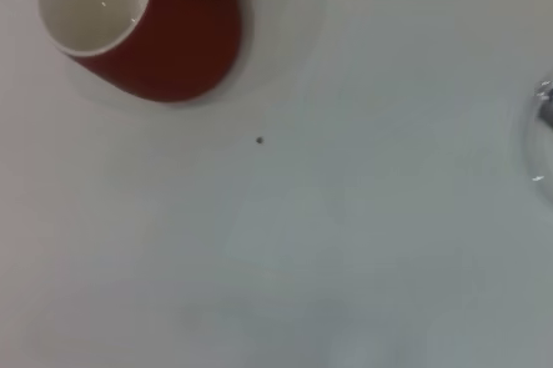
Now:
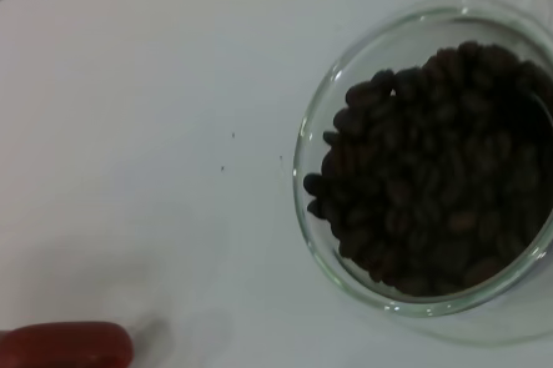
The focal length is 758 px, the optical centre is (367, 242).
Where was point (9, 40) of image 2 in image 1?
out of view
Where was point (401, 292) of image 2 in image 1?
out of view
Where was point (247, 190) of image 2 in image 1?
out of view
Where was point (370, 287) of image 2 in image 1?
out of view
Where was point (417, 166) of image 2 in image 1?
out of view
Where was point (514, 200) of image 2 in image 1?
out of view
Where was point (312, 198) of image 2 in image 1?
out of view
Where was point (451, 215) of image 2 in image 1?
out of view
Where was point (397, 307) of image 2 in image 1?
out of view
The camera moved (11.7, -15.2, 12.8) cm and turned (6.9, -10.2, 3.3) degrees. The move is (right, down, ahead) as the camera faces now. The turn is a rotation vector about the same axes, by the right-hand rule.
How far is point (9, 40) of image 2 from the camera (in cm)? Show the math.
In image 1: out of view, so can't triangulate
Estimated depth ≈ 45.9 cm
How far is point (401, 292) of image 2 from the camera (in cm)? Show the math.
In image 1: out of view, so can't triangulate
Estimated depth ≈ 20.3 cm
